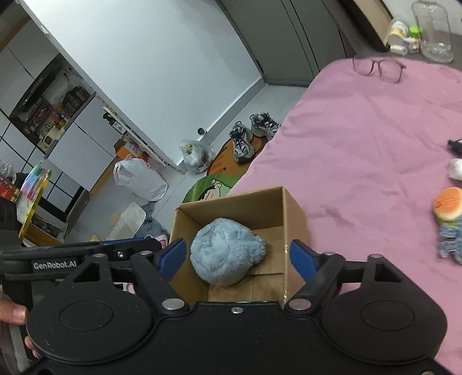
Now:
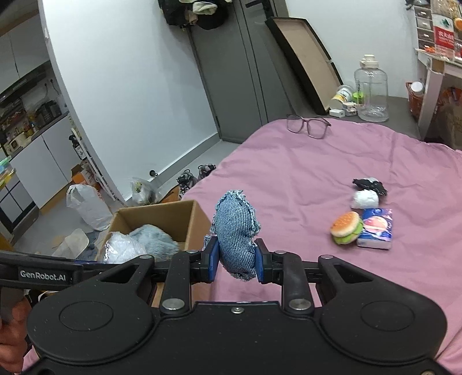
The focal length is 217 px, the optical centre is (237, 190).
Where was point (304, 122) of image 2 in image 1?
[374, 62]
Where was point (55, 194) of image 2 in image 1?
[103, 172]
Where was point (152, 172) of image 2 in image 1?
[200, 130]
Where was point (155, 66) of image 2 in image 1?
[177, 22]
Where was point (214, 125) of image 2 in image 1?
[256, 70]
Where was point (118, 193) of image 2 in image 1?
[168, 159]
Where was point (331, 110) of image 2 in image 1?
[392, 47]
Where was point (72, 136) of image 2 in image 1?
[106, 114]
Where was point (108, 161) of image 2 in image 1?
[151, 129]
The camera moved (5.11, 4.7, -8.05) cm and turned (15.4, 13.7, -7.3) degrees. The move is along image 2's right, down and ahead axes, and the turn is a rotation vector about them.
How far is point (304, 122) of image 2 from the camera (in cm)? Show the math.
In image 1: (374, 62)
Lens distortion: too large to triangulate
Depth by eye ~ 54.7 cm
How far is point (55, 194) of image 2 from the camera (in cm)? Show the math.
In image 1: (103, 172)
Lens distortion: too large to triangulate
Depth by eye ~ 172.2 cm
